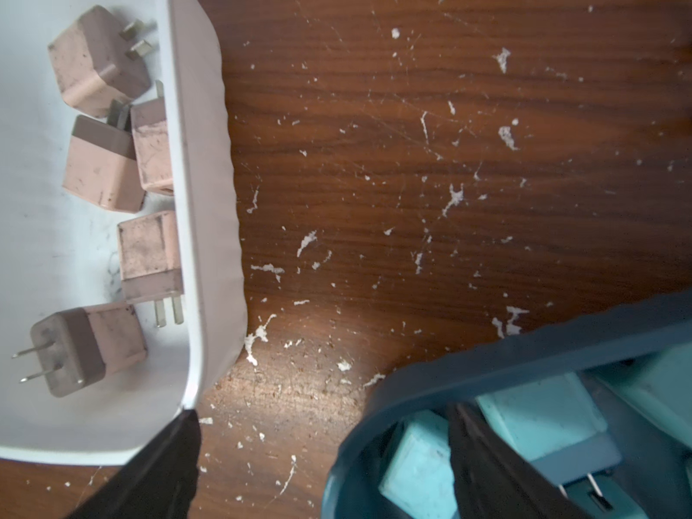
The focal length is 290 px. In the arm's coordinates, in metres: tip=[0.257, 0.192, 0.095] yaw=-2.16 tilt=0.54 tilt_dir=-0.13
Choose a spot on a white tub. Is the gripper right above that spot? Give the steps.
White tub: pixel (17, 247)
Spot straight below the gripper: (351, 357)
Offset right in the picture ≈ -0.210 m
Offset up in the picture ≈ 0.060 m
Picture right, in the arm's axes = (cos(yaw), sin(yaw)) = (cos(-2.16), sin(-2.16)) = (-0.556, -0.831)
Picture up, in the arm's axes = (-sin(yaw), cos(yaw)) = (0.831, -0.556)
Move = offset right × picture right + offset up × picture up = -0.210 × (-0.556, -0.831) + 0.060 × (0.831, -0.556) = (0.167, 0.141) m
Target = tip + move = (0.257, 0.192) + (0.167, 0.141) = (0.424, 0.333) m
Length of the move = √(0.167² + 0.141²) = 0.219 m
Lined up (within 0.02 m)? 0.219 ≥ 0.02, so no
